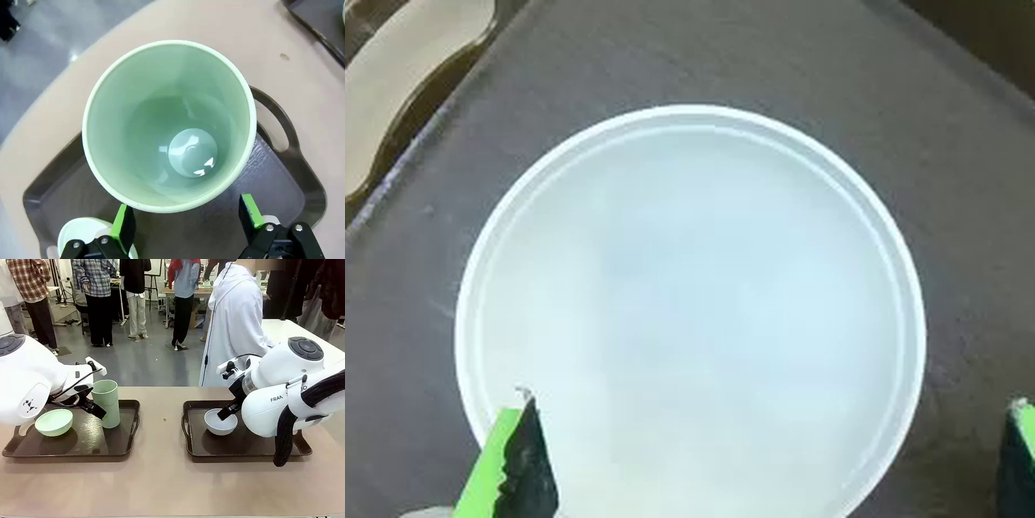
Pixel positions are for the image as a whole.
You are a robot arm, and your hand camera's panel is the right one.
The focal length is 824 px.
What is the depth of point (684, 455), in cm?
20.2
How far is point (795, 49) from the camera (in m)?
0.262
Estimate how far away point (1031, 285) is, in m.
0.262
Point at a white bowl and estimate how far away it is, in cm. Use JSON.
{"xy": [689, 335], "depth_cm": 21.3}
